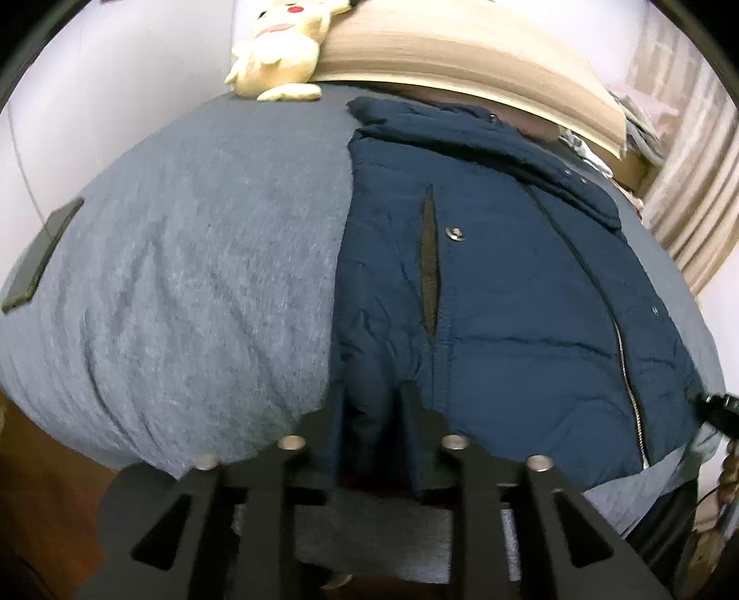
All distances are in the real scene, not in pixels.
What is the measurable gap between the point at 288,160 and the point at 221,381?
0.732ft

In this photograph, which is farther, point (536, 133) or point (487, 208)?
point (536, 133)

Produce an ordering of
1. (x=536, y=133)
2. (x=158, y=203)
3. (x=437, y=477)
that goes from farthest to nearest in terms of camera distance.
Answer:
(x=536, y=133) → (x=158, y=203) → (x=437, y=477)

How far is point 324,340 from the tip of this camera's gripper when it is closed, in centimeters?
3.2

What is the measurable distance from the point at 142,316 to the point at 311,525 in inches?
5.45

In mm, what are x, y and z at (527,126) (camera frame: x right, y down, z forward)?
(458, -544, 585)

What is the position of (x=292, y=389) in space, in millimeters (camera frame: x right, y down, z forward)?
(-34, 33, 120)

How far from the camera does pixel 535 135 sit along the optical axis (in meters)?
0.610

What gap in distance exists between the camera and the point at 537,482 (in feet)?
0.178

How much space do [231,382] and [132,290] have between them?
9.7 cm

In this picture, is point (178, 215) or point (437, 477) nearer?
point (437, 477)

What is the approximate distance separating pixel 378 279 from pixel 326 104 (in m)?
0.436

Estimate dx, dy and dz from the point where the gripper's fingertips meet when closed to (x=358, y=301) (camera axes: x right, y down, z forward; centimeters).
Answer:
(-0.5, -4.1, 0.4)

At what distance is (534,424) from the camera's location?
111 millimetres

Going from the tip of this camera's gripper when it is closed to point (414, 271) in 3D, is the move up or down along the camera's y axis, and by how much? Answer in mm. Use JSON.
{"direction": "up", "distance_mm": 60}

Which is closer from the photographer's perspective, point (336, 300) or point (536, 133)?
point (336, 300)

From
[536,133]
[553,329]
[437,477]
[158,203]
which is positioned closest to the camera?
[437,477]

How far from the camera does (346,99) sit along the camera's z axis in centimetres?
43.4

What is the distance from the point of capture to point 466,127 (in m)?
0.269

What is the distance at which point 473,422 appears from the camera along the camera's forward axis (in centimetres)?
11.2

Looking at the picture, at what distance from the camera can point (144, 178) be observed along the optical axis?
20.4 centimetres

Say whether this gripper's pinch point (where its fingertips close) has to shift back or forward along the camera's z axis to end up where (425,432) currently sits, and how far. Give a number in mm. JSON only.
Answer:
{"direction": "back", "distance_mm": 49}

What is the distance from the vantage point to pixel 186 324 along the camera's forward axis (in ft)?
0.413

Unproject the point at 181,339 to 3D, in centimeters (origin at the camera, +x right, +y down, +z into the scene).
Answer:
(-9.5, 1.2, 12.0)

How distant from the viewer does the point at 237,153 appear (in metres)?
0.242

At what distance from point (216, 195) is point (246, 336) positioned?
0.144m

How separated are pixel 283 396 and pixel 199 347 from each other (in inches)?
1.95
